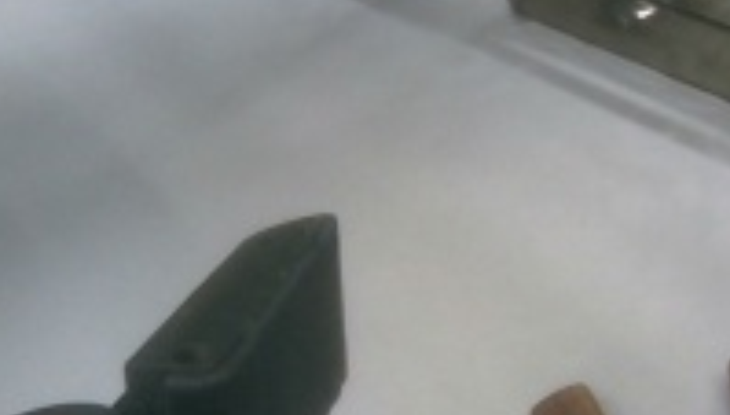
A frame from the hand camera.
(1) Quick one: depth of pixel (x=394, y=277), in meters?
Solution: The camera sees pixel (x=394, y=277) at a depth of 0.246 m.
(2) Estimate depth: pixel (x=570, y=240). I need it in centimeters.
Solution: From the lens, pixel (x=570, y=240) is about 23.5 cm away.
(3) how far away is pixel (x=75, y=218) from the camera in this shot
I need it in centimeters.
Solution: The distance from the camera to pixel (x=75, y=218) is 30.8 cm.
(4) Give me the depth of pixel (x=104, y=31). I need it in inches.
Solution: Looking through the camera, pixel (x=104, y=31) is about 15.7 in away.
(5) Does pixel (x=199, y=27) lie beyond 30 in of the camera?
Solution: no
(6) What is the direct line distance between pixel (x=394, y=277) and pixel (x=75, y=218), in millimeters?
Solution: The estimated distance from pixel (x=75, y=218) to pixel (x=394, y=277) is 127 mm.
